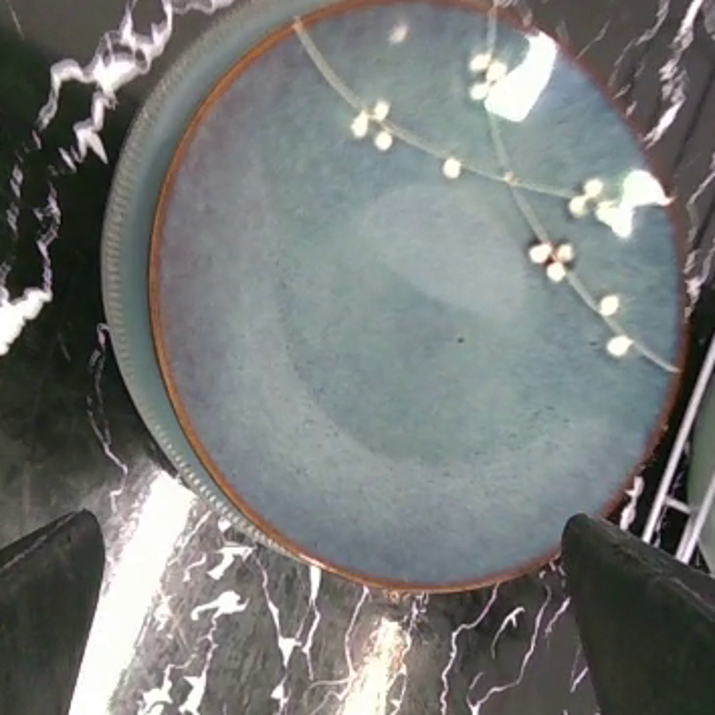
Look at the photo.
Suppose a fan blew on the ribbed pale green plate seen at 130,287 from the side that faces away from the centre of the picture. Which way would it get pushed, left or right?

Right

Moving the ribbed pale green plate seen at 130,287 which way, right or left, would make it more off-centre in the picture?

Left

